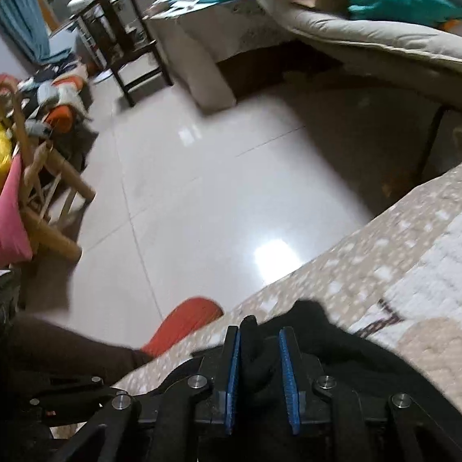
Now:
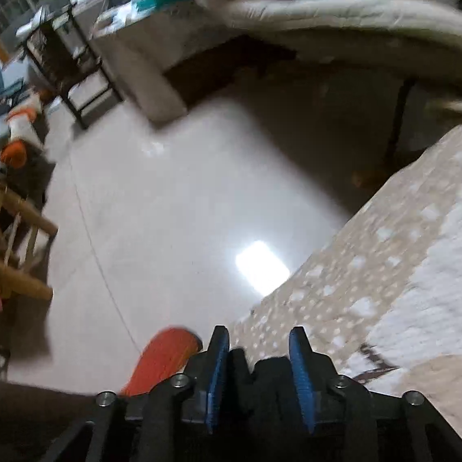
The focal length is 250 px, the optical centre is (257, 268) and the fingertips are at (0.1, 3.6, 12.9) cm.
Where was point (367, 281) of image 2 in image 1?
[388, 256]
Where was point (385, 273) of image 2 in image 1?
[402, 251]
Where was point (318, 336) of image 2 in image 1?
[347, 290]
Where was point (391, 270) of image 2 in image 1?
[407, 250]
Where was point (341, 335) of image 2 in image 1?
[365, 290]
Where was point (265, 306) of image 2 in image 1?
[304, 269]
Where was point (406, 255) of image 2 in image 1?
[419, 241]
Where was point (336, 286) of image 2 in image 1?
[364, 256]
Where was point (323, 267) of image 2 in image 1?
[354, 244]
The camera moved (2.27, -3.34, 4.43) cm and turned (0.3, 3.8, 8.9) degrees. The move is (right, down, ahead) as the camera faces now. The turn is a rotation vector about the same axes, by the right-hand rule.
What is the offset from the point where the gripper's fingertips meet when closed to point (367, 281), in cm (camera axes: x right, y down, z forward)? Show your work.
Same point in image 1: (388, 256)
Lens distortion: too large to triangulate
Depth by eye: about 14.9 cm
Right of the camera: about 7.0 cm
Down from the camera: about 0.8 cm
Offset = (right, down, depth) - fingertips = (7.0, 0.8, 14.9) - (0.1, 3.6, 12.9) = (6.9, -2.8, 2.0) cm
Between the fingers? no
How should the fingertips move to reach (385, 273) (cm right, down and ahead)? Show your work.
Same point in image 1: (402, 251)
Lens distortion: too large to triangulate
Depth by eye: about 14.5 cm
Right of the camera: about 8.2 cm
Down from the camera: about 0.3 cm
Offset = (right, down, depth) - fingertips = (8.2, 0.3, 14.5) - (0.1, 3.6, 12.9) = (8.1, -3.3, 1.6) cm
Between the fingers? no
